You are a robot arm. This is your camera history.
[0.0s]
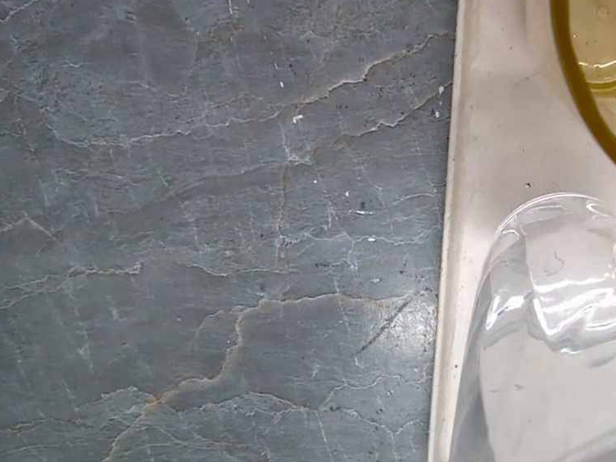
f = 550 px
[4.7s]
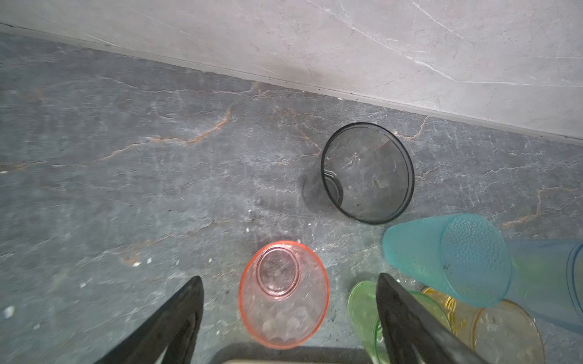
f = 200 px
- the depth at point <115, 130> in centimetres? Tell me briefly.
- Somewhere near 28.1 cm.
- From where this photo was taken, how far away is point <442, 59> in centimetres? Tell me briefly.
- Depth: 28.7 cm.
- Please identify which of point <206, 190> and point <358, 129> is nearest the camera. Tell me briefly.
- That's point <358, 129>.
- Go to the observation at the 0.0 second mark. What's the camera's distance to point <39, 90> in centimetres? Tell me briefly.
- That's 27.1 cm.
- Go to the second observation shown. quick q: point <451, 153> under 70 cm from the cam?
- yes
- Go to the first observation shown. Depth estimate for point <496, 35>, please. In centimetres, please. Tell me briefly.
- Somewhere near 20.8 cm.
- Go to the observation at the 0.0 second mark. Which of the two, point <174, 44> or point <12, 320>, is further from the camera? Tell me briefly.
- Point <12, 320>, it's more distant.
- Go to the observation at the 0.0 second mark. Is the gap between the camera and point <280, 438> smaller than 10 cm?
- no
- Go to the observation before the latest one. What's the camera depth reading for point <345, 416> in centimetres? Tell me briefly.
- 28.1 cm from the camera.
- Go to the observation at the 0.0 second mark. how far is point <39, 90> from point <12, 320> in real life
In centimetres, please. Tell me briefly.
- 10.6 cm or so.
